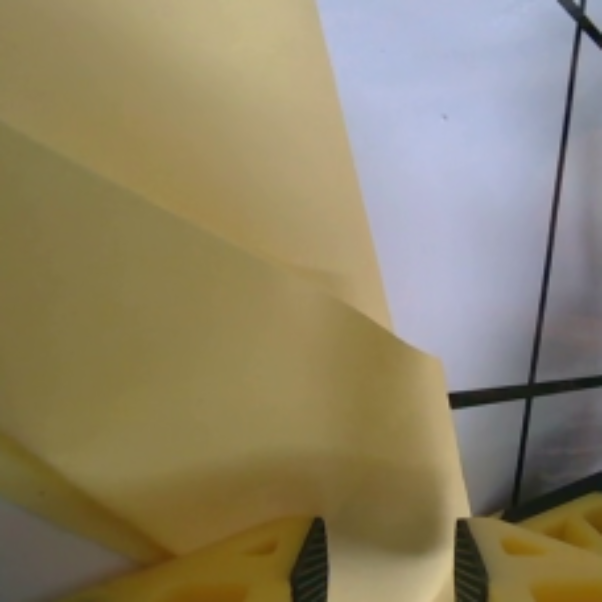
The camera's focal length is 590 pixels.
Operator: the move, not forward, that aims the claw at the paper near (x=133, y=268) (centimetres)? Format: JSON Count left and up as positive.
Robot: {"left_cm": 3.0, "up_cm": 4.9}
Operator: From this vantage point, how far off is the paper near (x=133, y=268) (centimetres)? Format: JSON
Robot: {"value_cm": 6.8}
